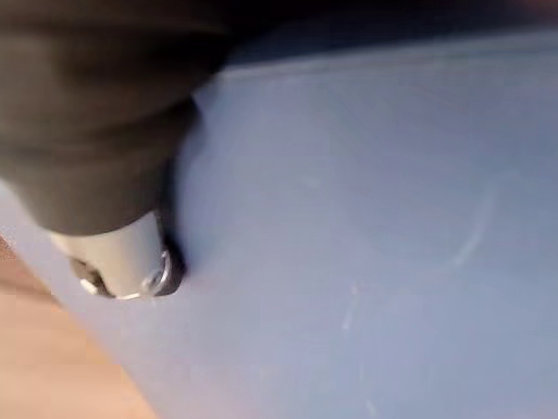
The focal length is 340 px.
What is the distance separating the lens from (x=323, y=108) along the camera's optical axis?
0.195 ft

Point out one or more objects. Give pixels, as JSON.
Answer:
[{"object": "blue cover", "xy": [401, 253]}]

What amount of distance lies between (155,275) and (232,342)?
0.124 ft

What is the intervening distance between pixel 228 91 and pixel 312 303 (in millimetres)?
54

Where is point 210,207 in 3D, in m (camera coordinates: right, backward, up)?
(-0.017, -0.083, 0.001)

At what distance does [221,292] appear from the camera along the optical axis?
0.331 feet

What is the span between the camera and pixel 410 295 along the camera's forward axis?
0.240 feet

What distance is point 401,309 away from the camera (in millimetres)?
76

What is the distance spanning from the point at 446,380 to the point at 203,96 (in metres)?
0.083

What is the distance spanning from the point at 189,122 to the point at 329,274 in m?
0.045

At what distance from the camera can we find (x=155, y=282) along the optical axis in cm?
9.7

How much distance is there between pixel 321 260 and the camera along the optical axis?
0.255 feet

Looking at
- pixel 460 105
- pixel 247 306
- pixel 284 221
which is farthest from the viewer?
pixel 247 306

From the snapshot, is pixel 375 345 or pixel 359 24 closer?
pixel 359 24

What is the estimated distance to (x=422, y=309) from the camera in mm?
74

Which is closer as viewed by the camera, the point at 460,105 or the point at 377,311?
the point at 460,105

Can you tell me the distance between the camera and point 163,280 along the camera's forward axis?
9.8 cm

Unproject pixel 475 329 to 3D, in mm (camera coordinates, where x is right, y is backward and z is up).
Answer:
(38, -71, -24)
